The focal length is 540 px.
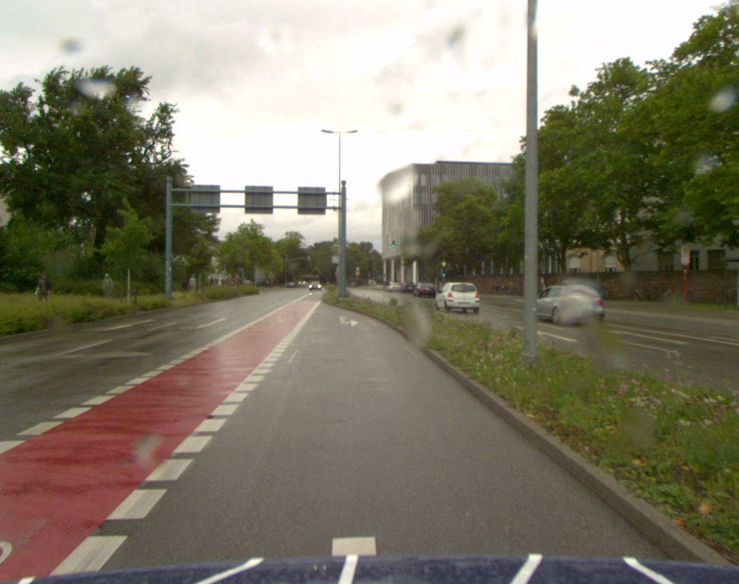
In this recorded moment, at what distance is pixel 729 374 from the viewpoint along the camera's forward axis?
31.5ft

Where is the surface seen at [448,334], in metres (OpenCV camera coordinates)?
(1.77, 0.96, 12.45)

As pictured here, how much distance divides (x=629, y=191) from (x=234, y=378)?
34.5 m

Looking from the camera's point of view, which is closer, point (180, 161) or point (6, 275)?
point (6, 275)

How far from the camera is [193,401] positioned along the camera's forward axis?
7745 millimetres

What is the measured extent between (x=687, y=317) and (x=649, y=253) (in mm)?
29718

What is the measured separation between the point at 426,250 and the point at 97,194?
43.6 metres

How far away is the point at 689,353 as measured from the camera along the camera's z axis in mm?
12805

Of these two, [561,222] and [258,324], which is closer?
[258,324]

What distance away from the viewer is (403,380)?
8993 mm

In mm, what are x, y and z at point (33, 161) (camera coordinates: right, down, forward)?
(-23187, -9017, 36478)

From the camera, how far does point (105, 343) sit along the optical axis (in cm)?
1503

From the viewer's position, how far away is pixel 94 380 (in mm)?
9558

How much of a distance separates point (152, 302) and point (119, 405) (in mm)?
21709

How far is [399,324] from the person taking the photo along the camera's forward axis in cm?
1691

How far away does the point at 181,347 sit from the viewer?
1413cm

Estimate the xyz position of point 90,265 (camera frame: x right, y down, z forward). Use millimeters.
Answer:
(-21883, -2107, 41749)

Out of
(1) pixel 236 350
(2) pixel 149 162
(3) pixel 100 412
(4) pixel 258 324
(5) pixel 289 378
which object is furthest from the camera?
(2) pixel 149 162

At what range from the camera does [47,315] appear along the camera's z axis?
1789 centimetres

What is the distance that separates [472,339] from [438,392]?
4832 millimetres

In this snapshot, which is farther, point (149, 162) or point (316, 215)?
point (149, 162)

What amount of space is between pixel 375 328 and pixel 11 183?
33.1 m

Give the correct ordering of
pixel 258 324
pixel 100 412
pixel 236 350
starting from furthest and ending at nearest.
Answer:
pixel 258 324 > pixel 236 350 > pixel 100 412
